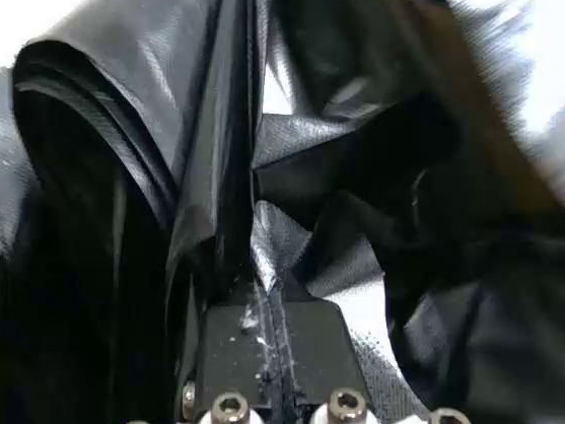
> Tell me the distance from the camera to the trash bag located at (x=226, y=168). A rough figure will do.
Roughly 11 centimeters.
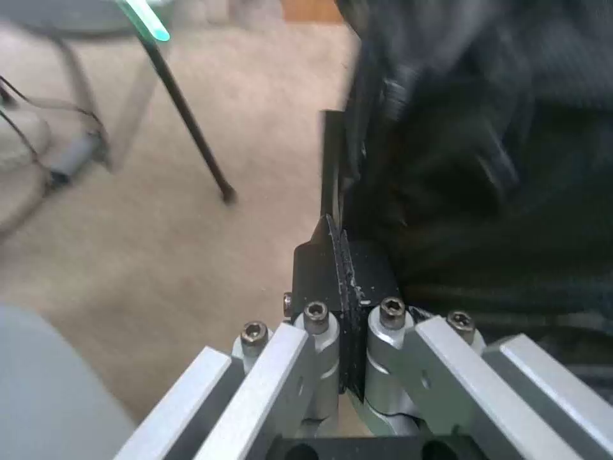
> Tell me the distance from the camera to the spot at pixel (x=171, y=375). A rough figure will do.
Roughly 43 centimeters.
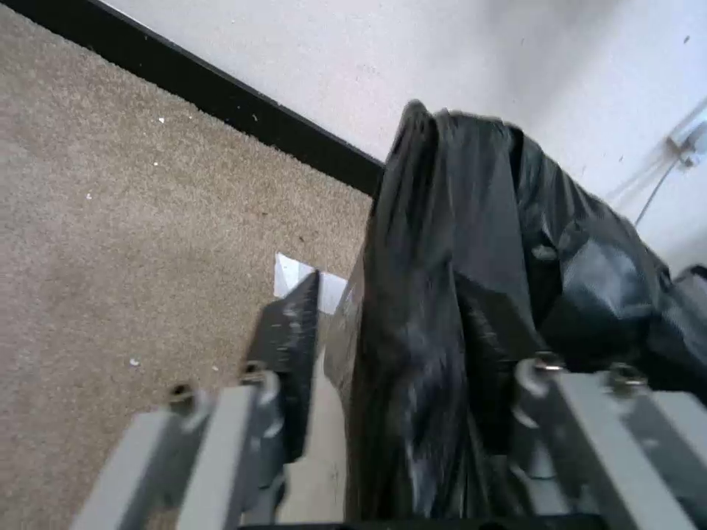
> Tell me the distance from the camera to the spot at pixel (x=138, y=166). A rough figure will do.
Roughly 41 centimeters.
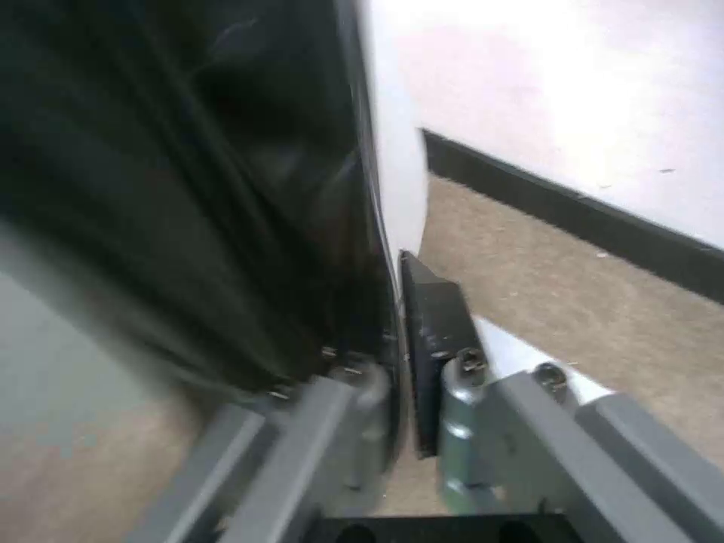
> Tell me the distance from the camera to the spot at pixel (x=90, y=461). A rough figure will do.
Roughly 42 centimeters.
